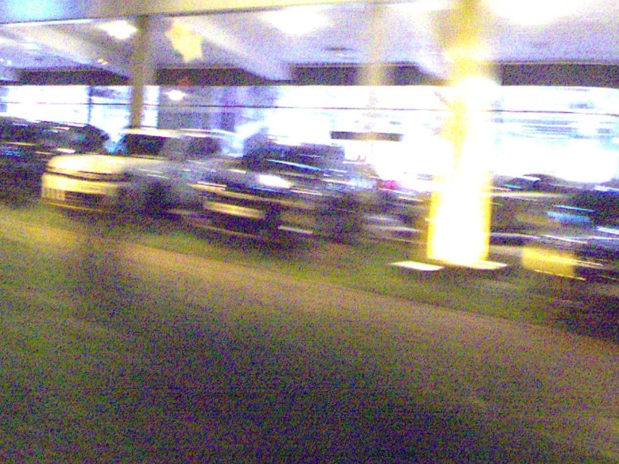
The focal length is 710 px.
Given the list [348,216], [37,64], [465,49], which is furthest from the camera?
[37,64]

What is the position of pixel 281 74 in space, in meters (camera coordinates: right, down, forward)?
(-0.95, -5.19, 24.17)

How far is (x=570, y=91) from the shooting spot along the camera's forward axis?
26.1 meters

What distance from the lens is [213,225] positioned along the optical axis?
1012cm

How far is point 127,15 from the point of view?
4.01 m

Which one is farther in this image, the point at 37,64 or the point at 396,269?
the point at 37,64

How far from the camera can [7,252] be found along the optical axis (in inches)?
189

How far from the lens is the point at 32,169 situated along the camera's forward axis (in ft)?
41.9

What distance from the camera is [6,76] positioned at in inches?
1188

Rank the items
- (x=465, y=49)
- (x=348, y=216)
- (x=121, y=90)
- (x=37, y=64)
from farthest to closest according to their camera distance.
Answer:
(x=37, y=64) → (x=348, y=216) → (x=465, y=49) → (x=121, y=90)

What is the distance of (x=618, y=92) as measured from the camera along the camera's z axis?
25541 millimetres

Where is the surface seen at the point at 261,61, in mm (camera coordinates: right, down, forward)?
(-1548, -5237, 22514)

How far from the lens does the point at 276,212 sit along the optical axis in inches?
384

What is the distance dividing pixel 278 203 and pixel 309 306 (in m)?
2.70

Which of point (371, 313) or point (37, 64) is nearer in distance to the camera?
point (371, 313)

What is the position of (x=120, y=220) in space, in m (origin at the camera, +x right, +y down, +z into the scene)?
(-1.10, -0.07, 4.09)

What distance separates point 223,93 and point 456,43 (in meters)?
22.8

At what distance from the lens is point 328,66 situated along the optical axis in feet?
80.4

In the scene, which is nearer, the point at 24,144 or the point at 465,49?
the point at 465,49

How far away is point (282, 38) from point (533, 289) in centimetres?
1269

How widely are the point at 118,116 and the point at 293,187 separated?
601 centimetres

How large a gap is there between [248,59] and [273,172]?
11.6m

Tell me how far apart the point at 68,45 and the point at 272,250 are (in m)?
14.9
